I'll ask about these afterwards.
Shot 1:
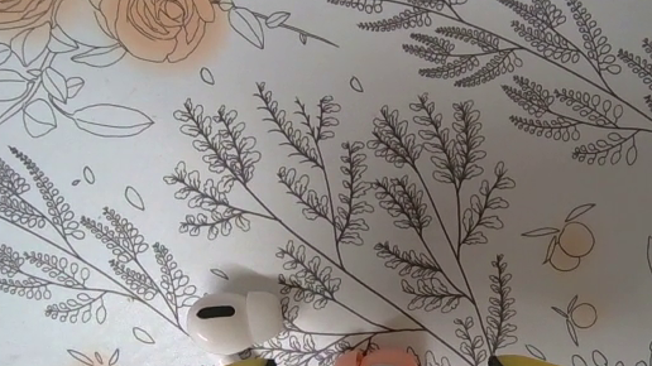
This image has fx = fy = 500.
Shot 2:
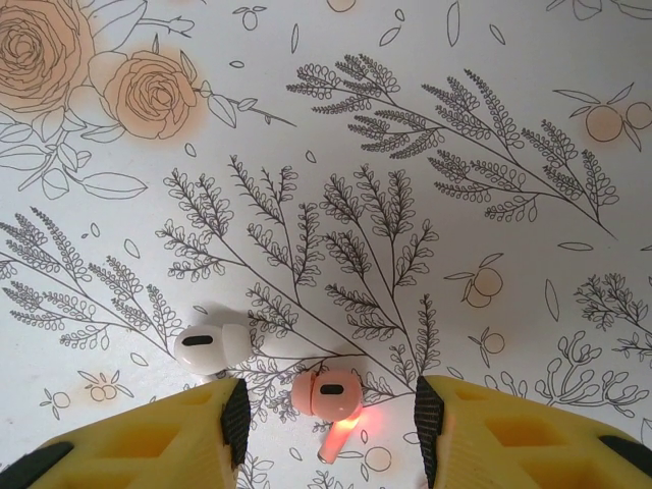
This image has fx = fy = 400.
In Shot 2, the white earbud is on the left.
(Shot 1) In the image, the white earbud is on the left.
